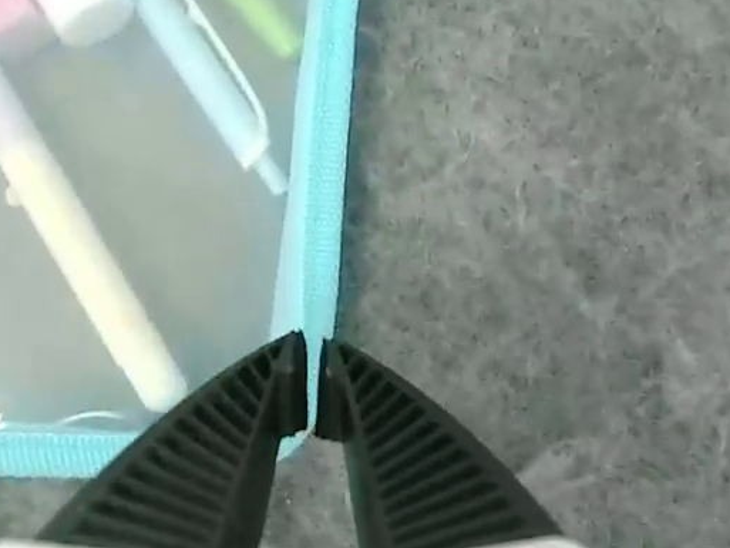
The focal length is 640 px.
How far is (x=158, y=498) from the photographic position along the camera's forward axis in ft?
0.288

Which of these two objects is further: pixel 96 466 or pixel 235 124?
pixel 235 124

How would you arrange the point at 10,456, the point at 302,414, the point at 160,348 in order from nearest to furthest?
the point at 302,414 → the point at 10,456 → the point at 160,348

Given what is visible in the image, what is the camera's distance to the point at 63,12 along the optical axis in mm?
173

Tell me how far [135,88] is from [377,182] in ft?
0.233

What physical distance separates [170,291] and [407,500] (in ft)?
0.342

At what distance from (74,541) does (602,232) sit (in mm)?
156

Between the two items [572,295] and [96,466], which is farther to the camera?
[572,295]

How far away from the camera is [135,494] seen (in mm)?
88

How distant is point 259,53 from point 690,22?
0.428 feet

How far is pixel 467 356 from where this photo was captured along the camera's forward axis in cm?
17.9

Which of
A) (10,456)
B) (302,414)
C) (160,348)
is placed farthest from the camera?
(160,348)

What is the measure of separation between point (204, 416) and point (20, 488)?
0.293ft

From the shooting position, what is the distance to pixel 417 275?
7.03 inches

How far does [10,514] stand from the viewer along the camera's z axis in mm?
164

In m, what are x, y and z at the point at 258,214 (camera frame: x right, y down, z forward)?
(-0.029, -0.016, 0.175)

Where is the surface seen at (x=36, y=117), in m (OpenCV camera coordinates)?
(-0.088, -0.042, 0.171)

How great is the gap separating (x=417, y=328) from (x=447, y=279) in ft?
0.052

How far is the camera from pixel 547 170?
185 millimetres

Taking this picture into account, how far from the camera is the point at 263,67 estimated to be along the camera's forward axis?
0.584 feet

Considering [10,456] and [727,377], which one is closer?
[10,456]

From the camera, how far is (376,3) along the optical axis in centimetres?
18.3

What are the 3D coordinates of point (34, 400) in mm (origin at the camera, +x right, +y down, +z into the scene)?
(-85, 32, 166)
